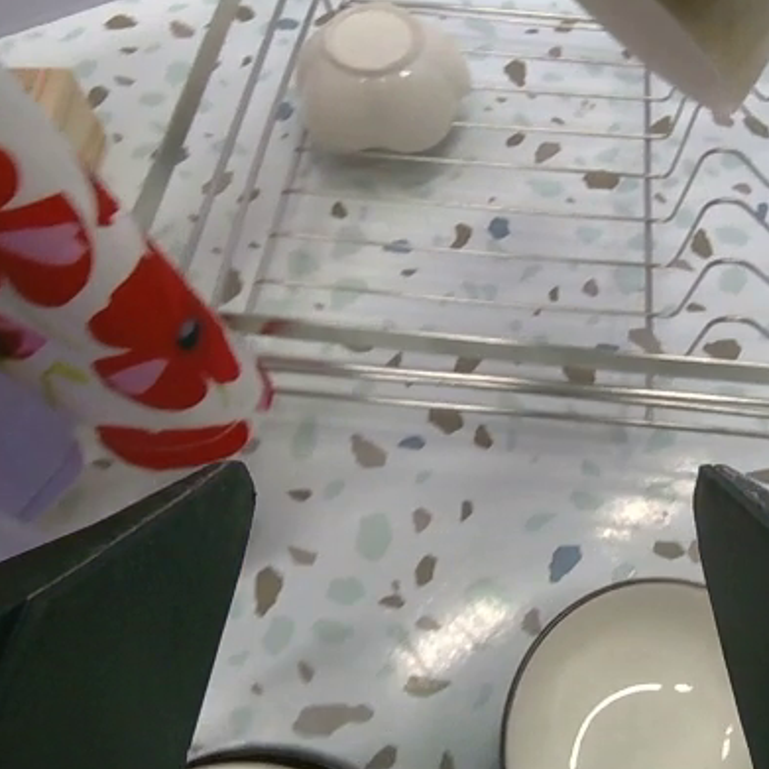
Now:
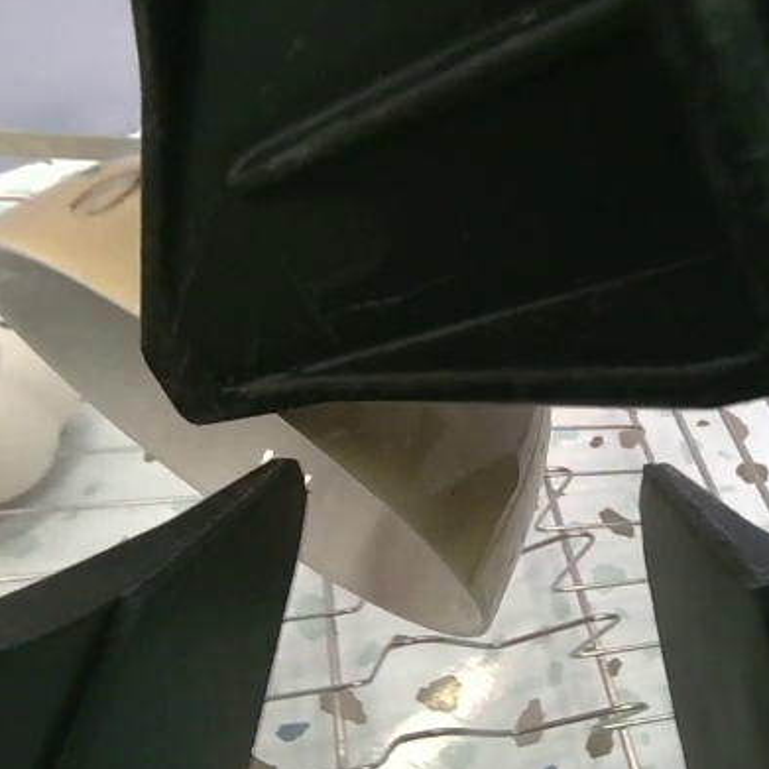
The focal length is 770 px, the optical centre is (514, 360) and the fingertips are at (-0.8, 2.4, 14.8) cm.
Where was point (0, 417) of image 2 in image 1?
[422, 86]
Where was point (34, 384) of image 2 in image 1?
[445, 65]
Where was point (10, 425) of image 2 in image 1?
[428, 93]
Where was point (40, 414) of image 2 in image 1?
[447, 88]
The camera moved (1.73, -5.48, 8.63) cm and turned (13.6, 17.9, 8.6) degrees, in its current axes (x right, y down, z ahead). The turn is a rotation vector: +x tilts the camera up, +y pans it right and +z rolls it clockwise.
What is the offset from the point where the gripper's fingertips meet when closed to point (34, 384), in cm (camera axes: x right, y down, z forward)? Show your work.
In image 1: (445, 65)
Lens distortion: small
Corrected for the turn = (445, 65) rotated by (-13.6, -17.9, -8.6) degrees = (167, 277)
Shift in x = 167 - 34 = 133 px
Pixels from centre = 167 - 514 = -347 px
Depth = (focal length * move right - pixels from centre * move ahead) / shift = (770 * 1.73 - (-347) * 8.63) / 133 = (1332.1 - (-2994.61)) / 133 = 4326.71 / 133 = 32.5 cm
Right of the camera ≈ -20.5 cm
Down from the camera ≈ 1.0 cm
Offset = (right, down, depth) - fingertips = (-20.5, 1.0, 32.5) - (-0.8, 2.4, 14.8) = (-19.7, -1.4, 17.7) cm
Between the fingers? no
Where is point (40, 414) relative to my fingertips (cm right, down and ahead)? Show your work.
In image 1: (447, 88)
Lens distortion: small
Corrected for the turn = (447, 88) rotated by (-13.6, -17.9, -8.6) degrees = (171, 299)
Shift in x = 171 - 40 = 131 px
Pixels from centre = 171 - 514 = -343 px
Depth = (focal length * move right - pixels from centre * move ahead) / shift = (770 * 1.73 - (-343) * 8.63) / 131 = (1332.1 - (-2960.09)) / 131 = 4292.19 / 131 = 32.8 cm
Right of the camera ≈ -20.5 cm
Down from the camera ≈ 2.3 cm
Offset = (right, down, depth) - fingertips = (-20.5, 2.3, 32.8) - (-0.8, 2.4, 14.8) = (-19.7, -0.1, 18.0) cm
Between the fingers? no
